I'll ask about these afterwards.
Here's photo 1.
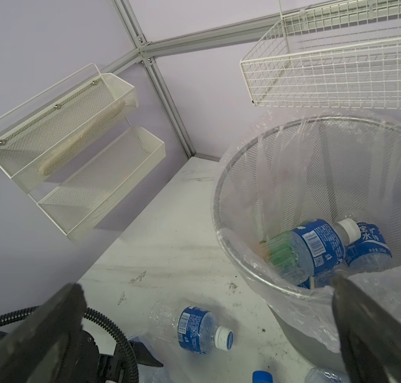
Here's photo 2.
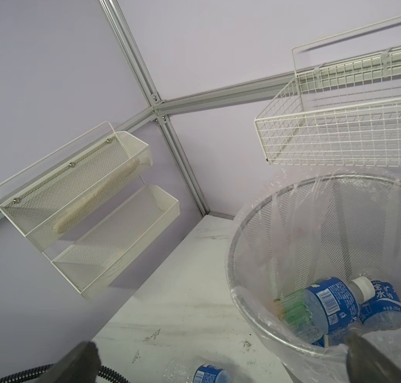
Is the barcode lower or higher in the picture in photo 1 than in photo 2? higher
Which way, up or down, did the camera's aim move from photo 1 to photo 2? up
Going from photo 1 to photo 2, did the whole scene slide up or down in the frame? down
